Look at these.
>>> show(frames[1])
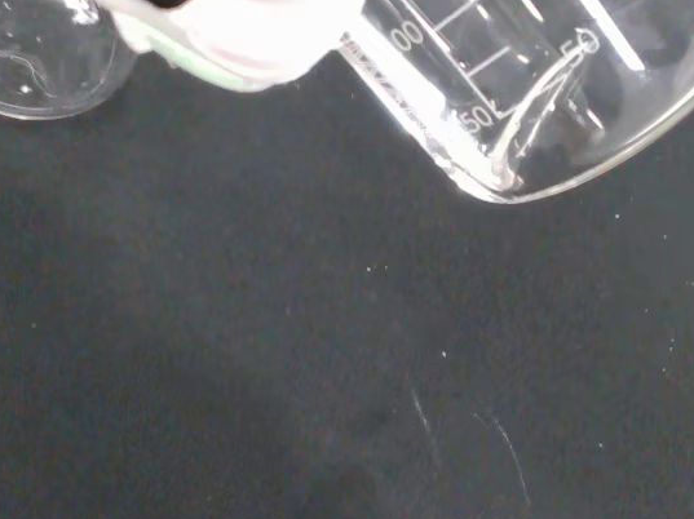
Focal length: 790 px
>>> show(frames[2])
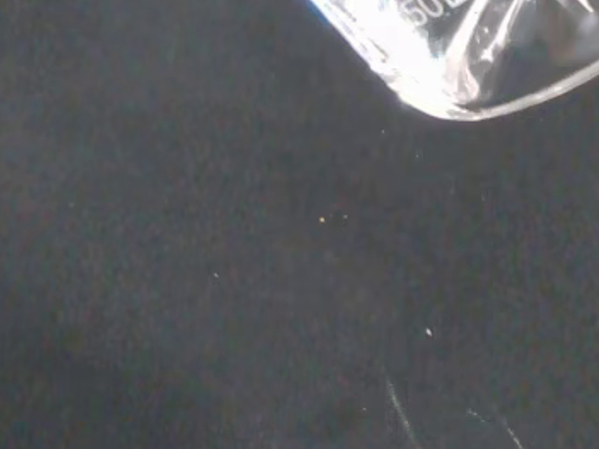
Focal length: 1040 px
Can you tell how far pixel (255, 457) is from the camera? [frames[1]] 24.0 cm
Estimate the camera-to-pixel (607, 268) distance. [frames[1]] 33.4 cm
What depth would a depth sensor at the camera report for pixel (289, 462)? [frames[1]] 24.5 cm
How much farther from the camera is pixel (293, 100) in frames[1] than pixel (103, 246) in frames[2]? 3.7 cm
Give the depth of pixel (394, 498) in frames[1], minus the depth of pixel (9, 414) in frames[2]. 3.6 cm
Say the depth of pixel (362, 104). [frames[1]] 29.5 cm
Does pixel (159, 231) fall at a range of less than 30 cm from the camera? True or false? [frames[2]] true
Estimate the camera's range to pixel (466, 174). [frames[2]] 30.2 cm
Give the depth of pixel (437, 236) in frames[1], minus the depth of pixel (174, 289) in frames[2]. 4.6 cm
